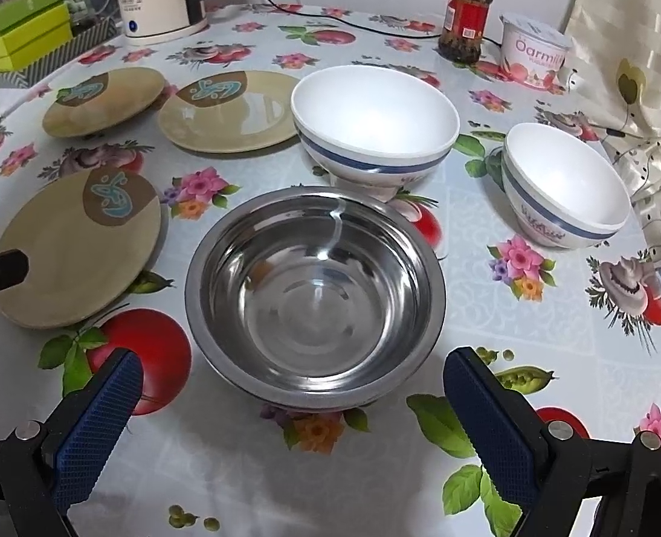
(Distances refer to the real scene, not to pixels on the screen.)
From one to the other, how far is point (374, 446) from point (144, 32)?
2.006ft

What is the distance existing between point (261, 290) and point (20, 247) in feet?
0.66

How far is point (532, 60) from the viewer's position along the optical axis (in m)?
0.40

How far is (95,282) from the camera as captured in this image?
0.21m

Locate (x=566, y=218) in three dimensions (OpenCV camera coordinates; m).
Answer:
(0.148, -0.028, 0.197)

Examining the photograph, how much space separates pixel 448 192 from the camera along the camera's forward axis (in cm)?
28.2

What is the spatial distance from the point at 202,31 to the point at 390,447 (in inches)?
24.23

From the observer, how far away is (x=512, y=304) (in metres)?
0.23

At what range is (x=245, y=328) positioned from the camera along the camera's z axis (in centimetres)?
19.8

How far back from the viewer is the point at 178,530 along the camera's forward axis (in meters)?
0.14

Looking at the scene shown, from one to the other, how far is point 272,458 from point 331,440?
31 mm

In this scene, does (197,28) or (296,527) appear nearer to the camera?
(296,527)

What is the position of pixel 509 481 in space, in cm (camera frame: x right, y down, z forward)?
(4.4, 5.1, 7.1)

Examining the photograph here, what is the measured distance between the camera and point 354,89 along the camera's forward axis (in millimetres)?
252

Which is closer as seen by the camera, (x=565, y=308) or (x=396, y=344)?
(x=396, y=344)

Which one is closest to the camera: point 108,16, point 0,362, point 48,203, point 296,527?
point 296,527

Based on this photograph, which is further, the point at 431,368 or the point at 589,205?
the point at 589,205

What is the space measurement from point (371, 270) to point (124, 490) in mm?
186

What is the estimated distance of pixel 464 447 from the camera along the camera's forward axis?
0.17 metres

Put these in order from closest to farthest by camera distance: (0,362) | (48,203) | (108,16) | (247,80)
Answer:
1. (0,362)
2. (48,203)
3. (247,80)
4. (108,16)

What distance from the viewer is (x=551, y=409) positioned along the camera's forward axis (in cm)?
18.4

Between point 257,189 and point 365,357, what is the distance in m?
0.15

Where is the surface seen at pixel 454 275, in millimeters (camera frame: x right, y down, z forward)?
(82, 5, 236)
